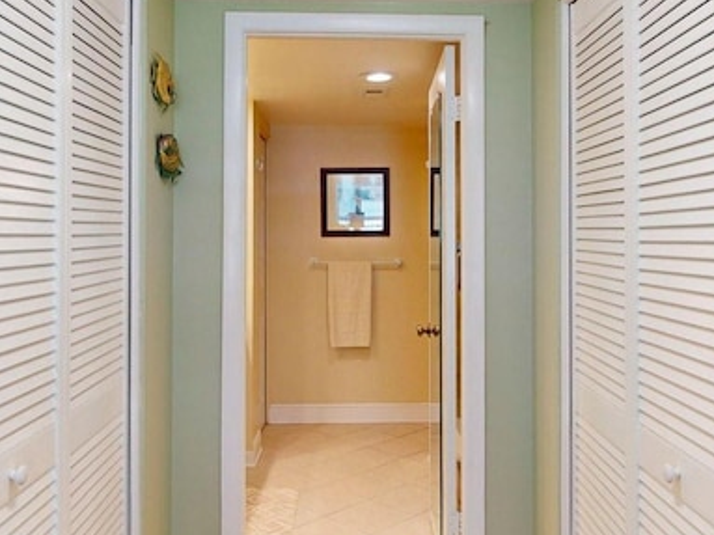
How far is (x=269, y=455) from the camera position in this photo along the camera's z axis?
4.93 m

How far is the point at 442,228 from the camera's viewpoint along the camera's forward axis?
3021 millimetres

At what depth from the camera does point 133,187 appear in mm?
2292

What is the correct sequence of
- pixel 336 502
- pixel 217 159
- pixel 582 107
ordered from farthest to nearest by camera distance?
pixel 336 502, pixel 217 159, pixel 582 107

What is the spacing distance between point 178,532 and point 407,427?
2991 mm

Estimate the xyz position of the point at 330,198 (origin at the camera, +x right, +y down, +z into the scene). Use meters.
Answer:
(-0.19, -0.51, 5.66)

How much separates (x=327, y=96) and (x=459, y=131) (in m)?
1.80

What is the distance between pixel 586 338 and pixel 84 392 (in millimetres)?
1353

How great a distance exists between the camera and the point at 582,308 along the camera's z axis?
2246mm

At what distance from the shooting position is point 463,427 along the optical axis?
277 cm

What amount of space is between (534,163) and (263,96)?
2198 mm

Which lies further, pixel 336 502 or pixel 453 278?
pixel 336 502

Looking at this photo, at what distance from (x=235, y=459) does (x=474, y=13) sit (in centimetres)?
177

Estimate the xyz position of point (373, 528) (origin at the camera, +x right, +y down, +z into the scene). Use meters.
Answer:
(0.08, 1.22, 3.72)

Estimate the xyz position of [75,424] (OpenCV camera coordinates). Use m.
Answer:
(-0.67, 0.37, 1.89)

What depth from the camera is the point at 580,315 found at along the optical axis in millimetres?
2265

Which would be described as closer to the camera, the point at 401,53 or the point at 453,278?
the point at 453,278

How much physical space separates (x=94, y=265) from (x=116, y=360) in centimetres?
34

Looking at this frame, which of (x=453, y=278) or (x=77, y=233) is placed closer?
(x=77, y=233)

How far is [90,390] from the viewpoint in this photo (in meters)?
2.00

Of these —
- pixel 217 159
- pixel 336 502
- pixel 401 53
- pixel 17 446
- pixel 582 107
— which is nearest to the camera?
pixel 17 446

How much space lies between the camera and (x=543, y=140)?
257cm

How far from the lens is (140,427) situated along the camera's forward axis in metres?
2.39
